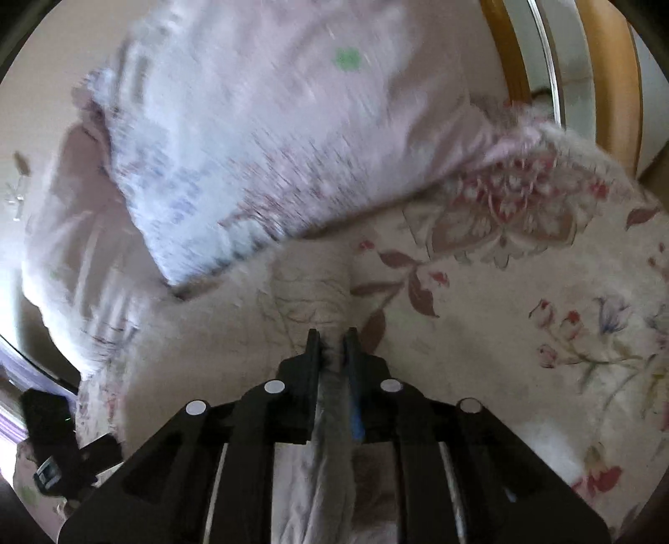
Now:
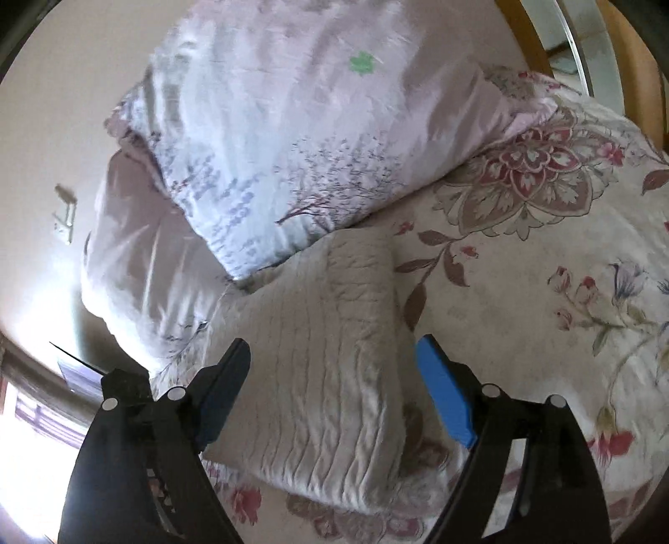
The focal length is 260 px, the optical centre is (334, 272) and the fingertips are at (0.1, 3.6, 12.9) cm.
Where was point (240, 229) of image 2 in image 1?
[181, 227]
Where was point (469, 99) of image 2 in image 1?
[453, 117]
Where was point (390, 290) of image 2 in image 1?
[345, 314]
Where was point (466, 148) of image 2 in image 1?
[443, 166]
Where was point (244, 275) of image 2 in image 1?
[181, 281]
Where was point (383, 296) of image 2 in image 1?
[339, 318]
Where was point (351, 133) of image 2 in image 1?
[320, 131]
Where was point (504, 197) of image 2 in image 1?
[480, 222]
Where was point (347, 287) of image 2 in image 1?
[295, 305]
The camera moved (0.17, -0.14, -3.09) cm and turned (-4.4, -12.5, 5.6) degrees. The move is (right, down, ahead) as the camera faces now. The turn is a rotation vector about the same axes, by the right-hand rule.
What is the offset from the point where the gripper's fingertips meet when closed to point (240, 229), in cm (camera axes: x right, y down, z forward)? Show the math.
Match in image 1: (181, 227)
Lens distortion: too large to triangulate
Depth by eye ≈ 28.2 cm
Right of the camera ≈ -10.8 cm
Down from the camera ≈ -4.9 cm
Offset = (right, down, depth) − fingertips = (-10.8, -4.9, 28.2) − (0.1, 3.6, 12.9) = (-10.9, -8.5, 15.3) cm
Between the fingers? no
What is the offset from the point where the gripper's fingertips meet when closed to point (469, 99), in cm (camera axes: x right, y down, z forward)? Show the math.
Match in image 1: (453, 117)
Lens distortion: too large to triangulate
Depth by eye ≈ 17.1 cm
Right of the camera ≈ 12.2 cm
Down from the camera ≈ -15.6 cm
Offset = (right, down, depth) − fingertips = (12.2, -15.6, 17.1) − (0.1, 3.6, 12.9) = (12.1, -19.2, 4.2) cm
Between the fingers? no
